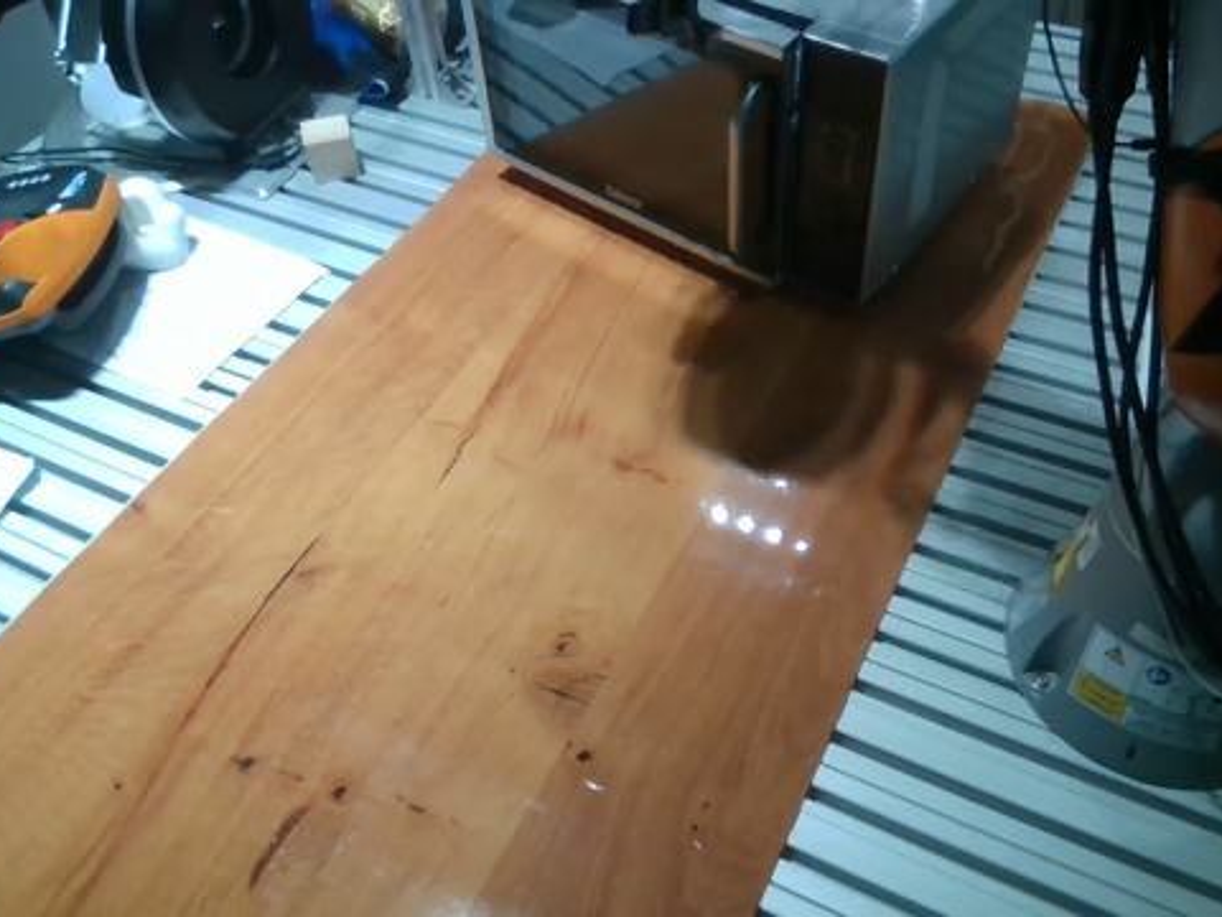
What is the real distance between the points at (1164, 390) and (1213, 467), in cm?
4.1
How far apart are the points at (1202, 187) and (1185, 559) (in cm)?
25.0
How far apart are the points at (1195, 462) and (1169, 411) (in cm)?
2.7
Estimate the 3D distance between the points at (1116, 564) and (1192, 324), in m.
0.23
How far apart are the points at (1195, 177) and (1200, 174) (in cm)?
0.3
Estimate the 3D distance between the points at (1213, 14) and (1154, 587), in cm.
33.4
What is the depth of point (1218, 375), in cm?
51.3
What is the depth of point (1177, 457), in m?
0.56
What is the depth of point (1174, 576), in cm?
67.2
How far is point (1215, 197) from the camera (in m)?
0.49
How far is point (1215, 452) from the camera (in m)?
0.53
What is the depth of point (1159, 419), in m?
0.56
